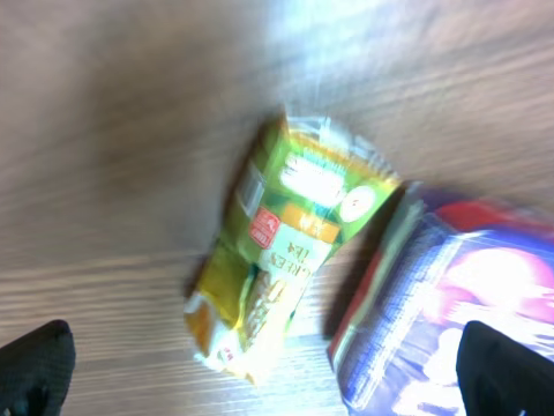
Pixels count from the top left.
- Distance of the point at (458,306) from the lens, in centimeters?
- ~17.9cm
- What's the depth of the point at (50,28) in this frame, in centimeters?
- ~17.2cm
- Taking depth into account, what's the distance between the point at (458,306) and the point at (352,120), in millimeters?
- ~105mm
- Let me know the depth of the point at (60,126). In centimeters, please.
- ~18.9cm
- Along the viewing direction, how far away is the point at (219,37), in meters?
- ~0.180m
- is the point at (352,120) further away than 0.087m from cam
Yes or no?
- yes
